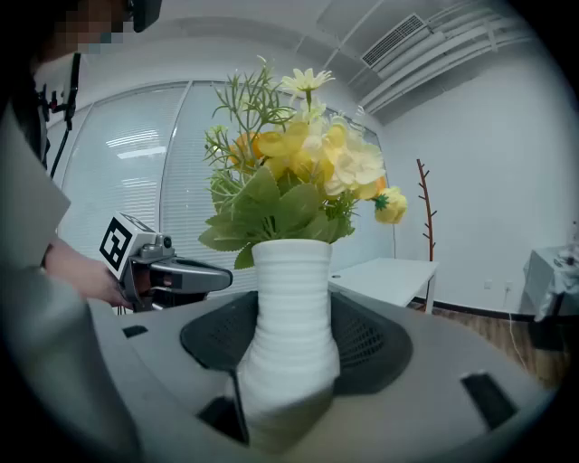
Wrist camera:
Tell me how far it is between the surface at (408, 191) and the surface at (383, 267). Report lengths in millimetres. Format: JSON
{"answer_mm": 1352}
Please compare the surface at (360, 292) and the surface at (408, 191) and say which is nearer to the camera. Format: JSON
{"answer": "surface at (360, 292)"}
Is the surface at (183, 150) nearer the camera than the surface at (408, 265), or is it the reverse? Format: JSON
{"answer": "surface at (183, 150)"}
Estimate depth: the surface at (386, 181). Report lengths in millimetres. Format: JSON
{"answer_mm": 1542}
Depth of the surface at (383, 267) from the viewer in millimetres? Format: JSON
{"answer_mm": 988}
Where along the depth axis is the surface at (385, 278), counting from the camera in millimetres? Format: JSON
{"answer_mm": 741}
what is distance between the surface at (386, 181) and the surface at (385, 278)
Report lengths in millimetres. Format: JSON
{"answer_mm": 1404}
